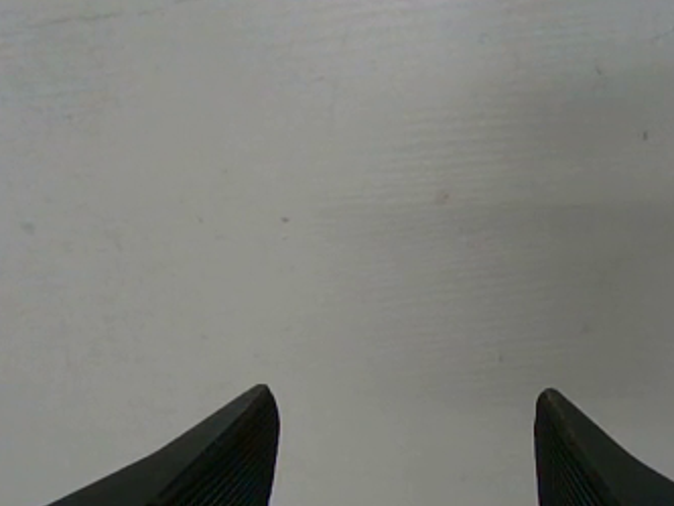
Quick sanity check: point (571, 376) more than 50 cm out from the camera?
no

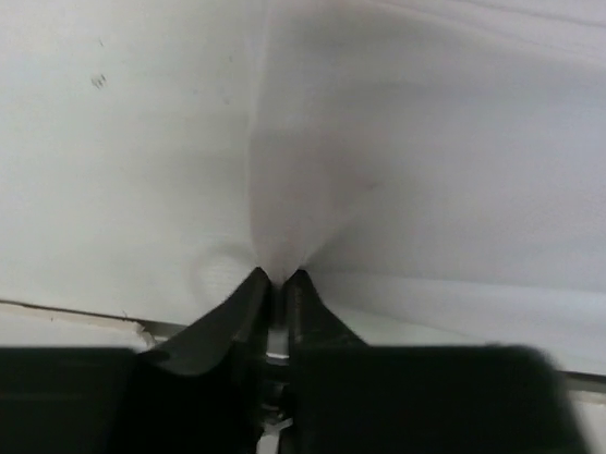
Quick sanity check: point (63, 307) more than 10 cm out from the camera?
yes

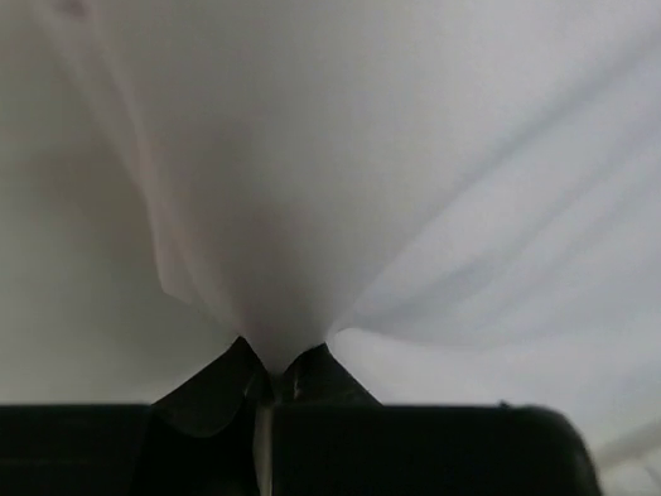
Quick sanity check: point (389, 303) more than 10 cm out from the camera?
yes

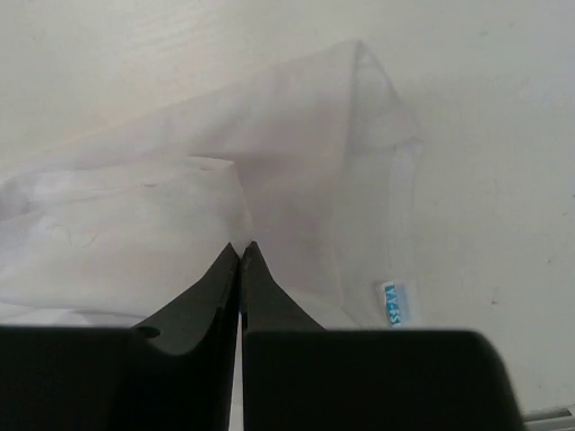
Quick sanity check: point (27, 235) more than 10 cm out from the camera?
yes

